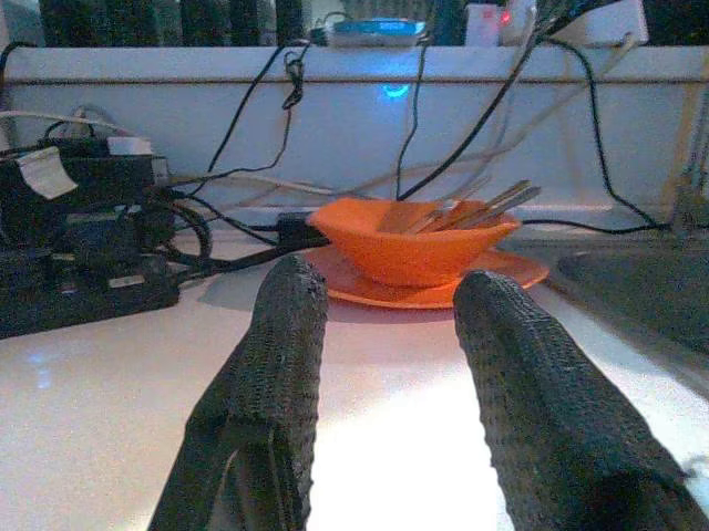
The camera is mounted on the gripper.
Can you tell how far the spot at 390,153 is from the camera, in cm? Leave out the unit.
59.2
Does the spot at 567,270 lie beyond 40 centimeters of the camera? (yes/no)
yes
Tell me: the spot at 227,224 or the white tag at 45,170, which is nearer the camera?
white tag at 45,170
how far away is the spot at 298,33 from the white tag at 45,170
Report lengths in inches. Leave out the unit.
13.6
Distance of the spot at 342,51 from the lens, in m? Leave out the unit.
0.553
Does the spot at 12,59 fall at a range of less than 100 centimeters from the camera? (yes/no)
yes
